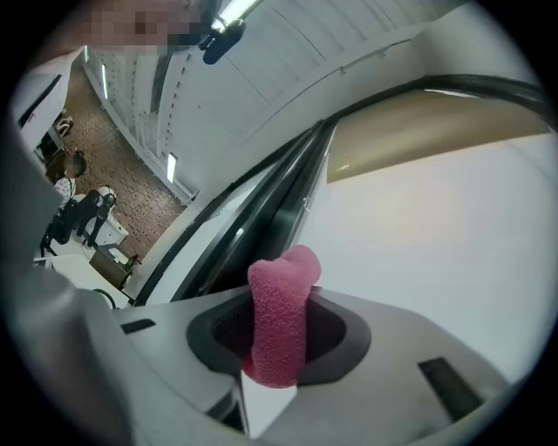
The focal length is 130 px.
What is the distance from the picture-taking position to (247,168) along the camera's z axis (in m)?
1.69

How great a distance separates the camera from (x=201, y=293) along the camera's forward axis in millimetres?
179

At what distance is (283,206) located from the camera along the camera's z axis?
1.008 feet

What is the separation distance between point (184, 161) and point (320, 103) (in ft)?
8.96

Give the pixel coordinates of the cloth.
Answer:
(280, 322)

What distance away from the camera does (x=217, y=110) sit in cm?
125.2

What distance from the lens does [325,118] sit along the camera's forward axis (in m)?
0.91

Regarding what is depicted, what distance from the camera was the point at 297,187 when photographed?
353 mm

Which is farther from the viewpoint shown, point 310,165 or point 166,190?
point 166,190

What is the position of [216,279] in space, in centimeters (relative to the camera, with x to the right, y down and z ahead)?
(-10.2, 9.4, 18.7)

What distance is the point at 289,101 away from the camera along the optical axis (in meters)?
0.93

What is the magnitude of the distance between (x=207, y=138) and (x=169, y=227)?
5.557ft

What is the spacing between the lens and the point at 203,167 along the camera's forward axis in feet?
6.97

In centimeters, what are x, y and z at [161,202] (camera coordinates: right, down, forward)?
(-307.2, -44.1, 271.4)

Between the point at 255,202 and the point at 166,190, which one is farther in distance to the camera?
the point at 166,190

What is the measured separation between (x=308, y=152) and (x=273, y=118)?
38.63 inches

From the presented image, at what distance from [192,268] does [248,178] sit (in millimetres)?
1628

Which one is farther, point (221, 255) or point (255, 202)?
point (255, 202)
